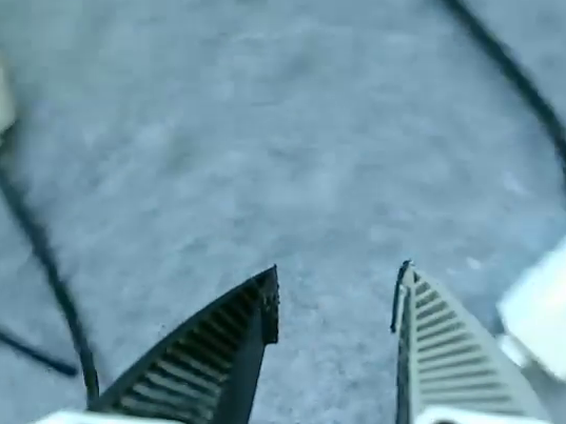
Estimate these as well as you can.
[request] Compared with the point at (6, 296), is the point at (247, 57) farther from the camera?
[reply] Nope
[request] Could you estimate how far the point at (20, 15) is from the camera?
[reply] 17.5 cm
[request] Depth of the point at (285, 107) from the viewer?
[reply] 16.5 cm
[request] From where this photo was taken, how far away is the point at (73, 199)?
[reply] 19.0 cm
[request] Need depth of the point at (72, 203) from the camera.
[reply] 19.0 cm
[request] Tell me the distance between the point at (72, 203) and the point at (73, 199).
[reply] 0.2 cm
